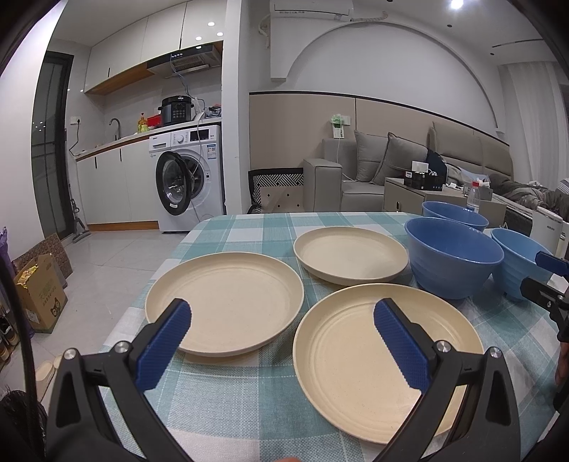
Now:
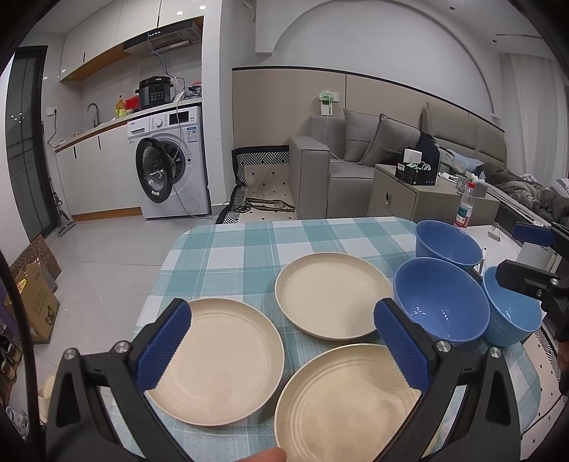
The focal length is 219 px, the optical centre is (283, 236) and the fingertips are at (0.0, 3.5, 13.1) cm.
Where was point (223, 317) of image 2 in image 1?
[241, 271]
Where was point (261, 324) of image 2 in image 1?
[280, 274]
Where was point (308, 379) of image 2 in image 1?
[327, 317]
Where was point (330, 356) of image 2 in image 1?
[348, 295]
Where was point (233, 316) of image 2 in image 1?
[251, 269]
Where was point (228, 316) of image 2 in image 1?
[247, 269]
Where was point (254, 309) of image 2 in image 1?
[273, 260]
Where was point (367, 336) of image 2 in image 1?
[384, 278]
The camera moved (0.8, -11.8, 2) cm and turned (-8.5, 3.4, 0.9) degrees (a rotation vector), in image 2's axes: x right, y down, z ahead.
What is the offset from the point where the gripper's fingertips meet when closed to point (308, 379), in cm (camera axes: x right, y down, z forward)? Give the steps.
Match in image 1: (327, 317)
Lens distortion: too large to triangulate
Depth by eye ≈ 22.0 cm
Right of the camera ≈ 3.0 cm
Down from the camera ≈ 17.1 cm
Offset = (right, down, depth) - fingertips = (3.0, 17.1, 22.0) - (0.0, 3.5, 13.1) = (3.0, 13.6, 8.9) cm
Between the fingers? no
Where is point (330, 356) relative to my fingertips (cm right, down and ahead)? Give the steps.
Match in image 1: (348, 295)
Lens distortion: too large to triangulate
Depth by eye ≈ 23.6 cm
Right of the camera ≈ 5.9 cm
Down from the camera ≈ 14.8 cm
Offset = (right, down, depth) - fingertips = (5.9, 14.8, 23.6) - (0.0, 3.5, 13.1) = (5.9, 11.3, 10.5) cm
Between the fingers? no
